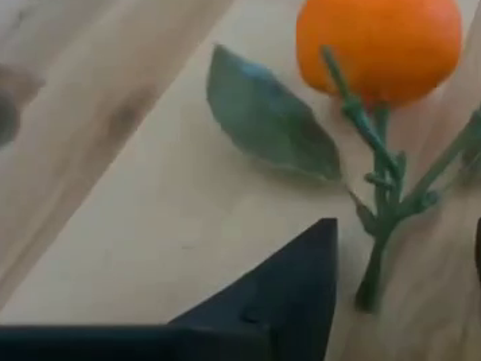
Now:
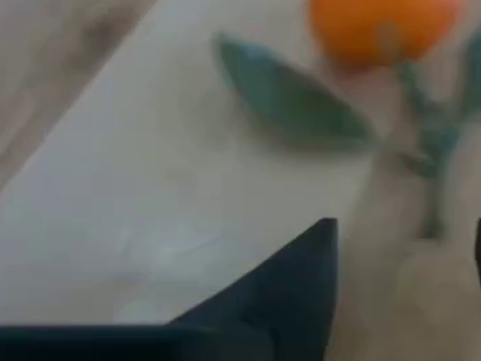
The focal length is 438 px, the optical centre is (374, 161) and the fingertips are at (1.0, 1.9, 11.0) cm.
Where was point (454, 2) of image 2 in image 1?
[455, 36]
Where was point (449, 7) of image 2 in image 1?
[448, 43]
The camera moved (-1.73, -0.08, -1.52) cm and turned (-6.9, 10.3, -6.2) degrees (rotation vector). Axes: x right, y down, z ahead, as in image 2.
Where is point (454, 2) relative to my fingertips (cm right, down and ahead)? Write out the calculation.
Match in image 1: (455, 36)
Lens distortion: small
Corrected for the turn = (455, 36) rotated by (6.9, -10.3, 6.2) degrees = (393, -15)
Shift in x = 393 - 454 = -61 px
Pixels from centre = 393 - 374 = 19 px
Depth = (focal length × move right - pixels from centre × move ahead) / shift = (438 × (-1.73) - 19 × (-1.52)) / (-61) = (-757.74 - (-28.88)) / (-61) = -728.86 / (-61) = 11.9 cm
Right of the camera = (x - centre x) × depth / focal length = (454 - 374) × 11.9 / 438 = 2.2 cm
Down from the camera = (y - centre y) × depth / focal length = (2 - 161) × 11.9 / 438 = -4.3 cm
Offset = (right, down, depth) - fingertips = (2.2, -4.3, 11.9) - (1.0, 1.9, 11.0) = (1.2, -6.2, 0.9) cm
Is that point where the fingertips would close? no
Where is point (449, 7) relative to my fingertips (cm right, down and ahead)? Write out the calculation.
Match in image 1: (448, 43)
Lens distortion: small
Corrected for the turn = (448, 43) rotated by (6.9, -10.3, 6.2) degrees = (385, -8)
Shift in x = 385 - 449 = -64 px
Pixels from centre = 385 - 374 = 11 px
Depth = (focal length × move right - pixels from centre × move ahead) / shift = (438 × (-1.73) - 11 × (-1.52)) / (-64) = (-757.74 - (-16.72)) / (-64) = -741.02 / (-64) = 11.6 cm
Right of the camera = (x - centre x) × depth / focal length = (449 - 374) × 11.6 / 438 = 2.0 cm
Down from the camera = (y - centre y) × depth / focal length = (7 - 161) × 11.6 / 438 = -4.1 cm
Offset = (right, down, depth) - fingertips = (2.0, -4.1, 11.6) - (1.0, 1.9, 11.0) = (1.0, -6.0, 0.6) cm
Is that point where the fingertips would close? no
